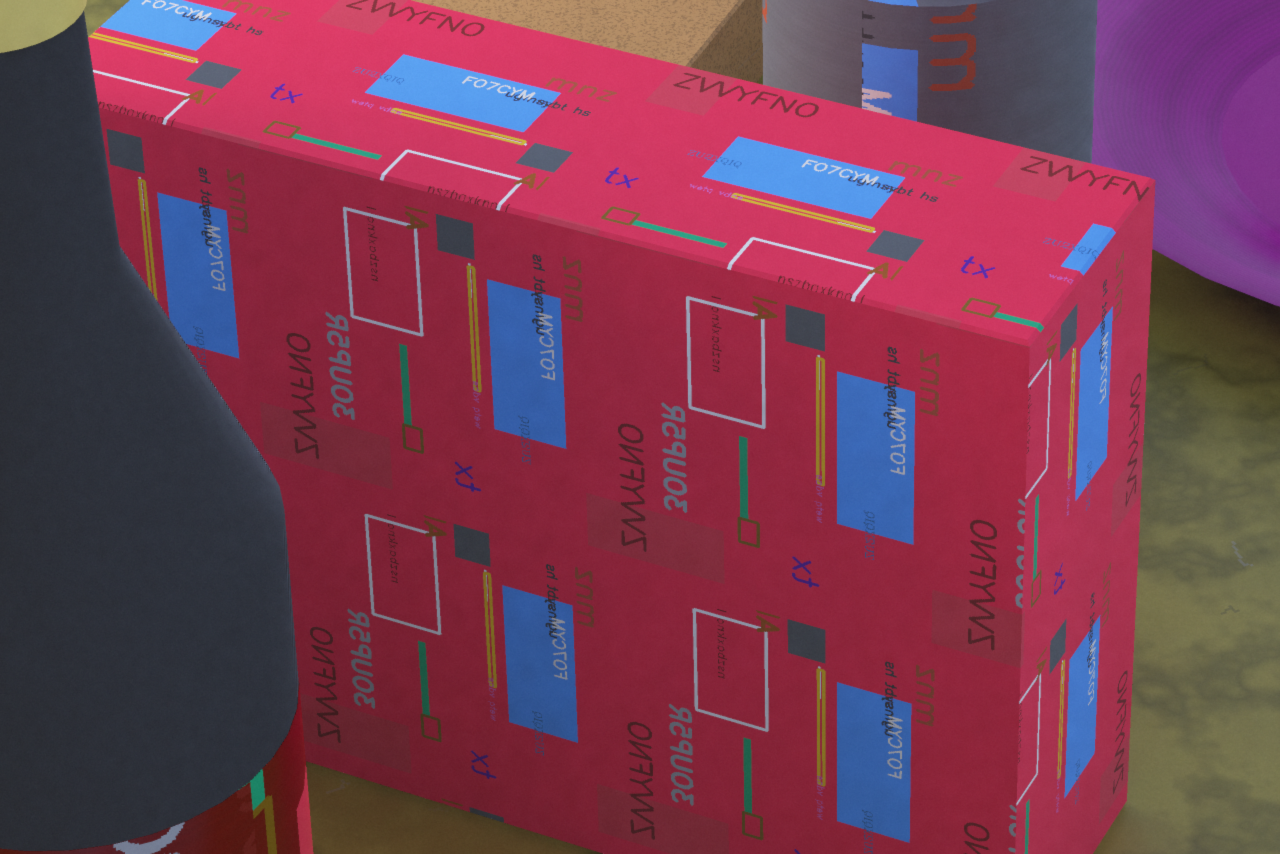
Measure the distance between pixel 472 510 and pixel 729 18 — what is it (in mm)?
285

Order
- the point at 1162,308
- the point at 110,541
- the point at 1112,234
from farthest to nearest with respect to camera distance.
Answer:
the point at 1162,308
the point at 1112,234
the point at 110,541

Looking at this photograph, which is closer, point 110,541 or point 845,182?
point 110,541

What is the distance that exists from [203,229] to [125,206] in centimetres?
1.8

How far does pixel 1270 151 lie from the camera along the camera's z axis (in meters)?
1.200

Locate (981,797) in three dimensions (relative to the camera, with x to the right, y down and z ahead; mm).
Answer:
(66, 72, 936)

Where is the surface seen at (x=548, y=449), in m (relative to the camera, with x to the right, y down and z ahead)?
(-0.018, 0.004, 0.939)

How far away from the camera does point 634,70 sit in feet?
3.115

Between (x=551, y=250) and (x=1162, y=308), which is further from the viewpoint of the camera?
(x=1162, y=308)

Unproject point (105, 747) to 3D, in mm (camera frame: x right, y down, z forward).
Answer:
(-84, 50, 758)

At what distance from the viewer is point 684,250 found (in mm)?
897

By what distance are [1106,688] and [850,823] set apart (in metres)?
0.060

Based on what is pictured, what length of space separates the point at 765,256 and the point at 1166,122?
33.0cm

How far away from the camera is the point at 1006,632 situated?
2.985 feet

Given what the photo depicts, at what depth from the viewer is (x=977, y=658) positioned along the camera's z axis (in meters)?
0.917

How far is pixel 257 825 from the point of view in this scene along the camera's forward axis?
2.585ft

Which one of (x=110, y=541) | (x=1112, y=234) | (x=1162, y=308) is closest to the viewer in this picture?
(x=110, y=541)

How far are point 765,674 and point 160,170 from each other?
154 millimetres

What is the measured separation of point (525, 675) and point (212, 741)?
211 millimetres

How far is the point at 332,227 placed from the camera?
36.74 inches

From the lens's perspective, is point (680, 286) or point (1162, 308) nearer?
point (680, 286)

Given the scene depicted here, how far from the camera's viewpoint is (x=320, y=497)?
975 mm

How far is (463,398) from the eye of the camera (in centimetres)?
94.2
